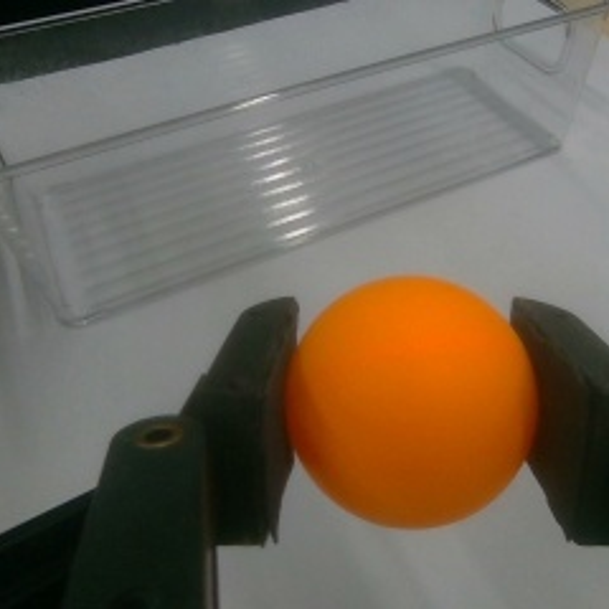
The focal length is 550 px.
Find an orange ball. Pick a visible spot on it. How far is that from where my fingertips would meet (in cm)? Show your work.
Where the fingertips would meet: at (398, 336), depth ≈ 11.2 cm
Orange ball: at (409, 392), depth ≈ 6.5 cm
Ahead = object depth − fingertip depth = 6.5 − 11.2 = -4.7 cm
Right of the fingertips ≈ -0.2 cm
Down from the fingertips ≈ 0.4 cm
Total distance = √(ahead² + right² + down²) = √((-4.7)² + (-0.2)² + 0.4²) = 4.7 cm
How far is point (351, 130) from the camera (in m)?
0.29
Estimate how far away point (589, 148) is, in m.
0.28
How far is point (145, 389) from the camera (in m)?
0.20
